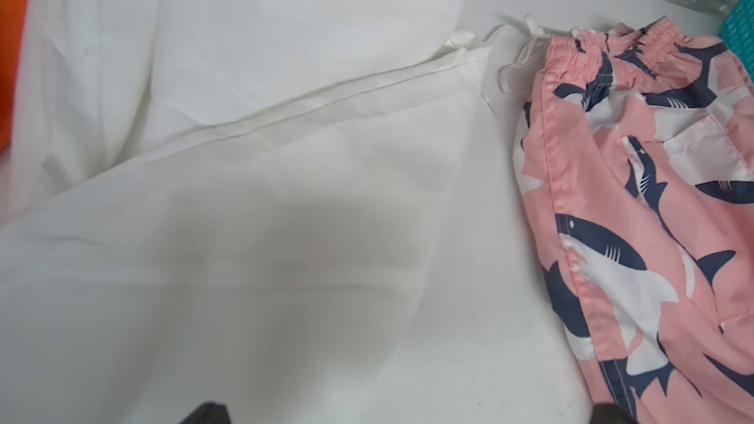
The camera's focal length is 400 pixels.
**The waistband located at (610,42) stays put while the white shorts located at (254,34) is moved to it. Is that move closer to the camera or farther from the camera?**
farther

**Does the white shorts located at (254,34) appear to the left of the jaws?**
yes

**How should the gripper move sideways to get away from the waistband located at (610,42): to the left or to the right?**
left

